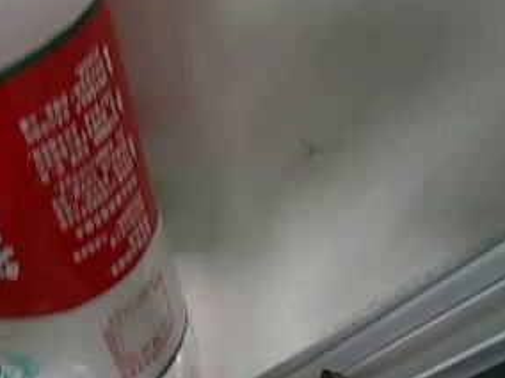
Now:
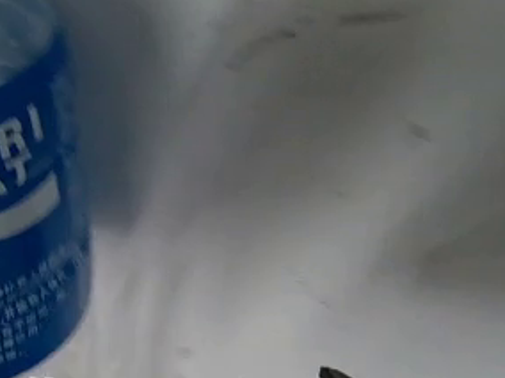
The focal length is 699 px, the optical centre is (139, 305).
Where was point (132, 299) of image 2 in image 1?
out of view
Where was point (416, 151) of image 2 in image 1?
hidden
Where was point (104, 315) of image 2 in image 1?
out of view
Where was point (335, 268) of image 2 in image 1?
hidden
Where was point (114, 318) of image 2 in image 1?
out of view
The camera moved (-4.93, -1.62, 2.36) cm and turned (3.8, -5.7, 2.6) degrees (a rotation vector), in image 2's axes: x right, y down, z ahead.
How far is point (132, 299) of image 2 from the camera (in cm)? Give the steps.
Match in image 1: out of view, so can't triangulate
Depth ≈ 20.1 cm
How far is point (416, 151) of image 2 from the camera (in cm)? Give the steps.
Match in image 1: hidden, so can't triangulate
Depth ≈ 14.0 cm
